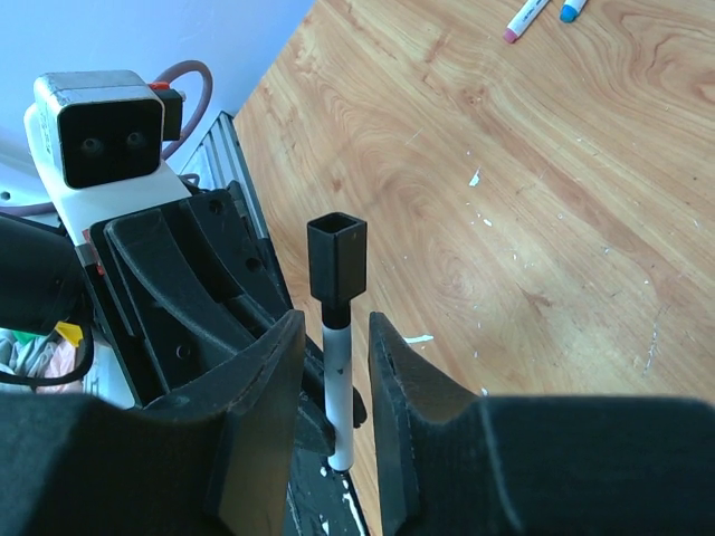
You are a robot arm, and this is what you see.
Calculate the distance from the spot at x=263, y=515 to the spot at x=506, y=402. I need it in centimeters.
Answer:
About 6.7 centimeters apart.
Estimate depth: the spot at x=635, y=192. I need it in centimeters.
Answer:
Approximately 26.5 centimeters.
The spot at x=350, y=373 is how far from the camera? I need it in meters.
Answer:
The depth is 0.141 meters.
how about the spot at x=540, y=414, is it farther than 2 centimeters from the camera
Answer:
yes
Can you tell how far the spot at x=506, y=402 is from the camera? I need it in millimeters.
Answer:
Estimated at 34 millimeters.
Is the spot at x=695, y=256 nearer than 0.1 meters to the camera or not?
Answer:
no
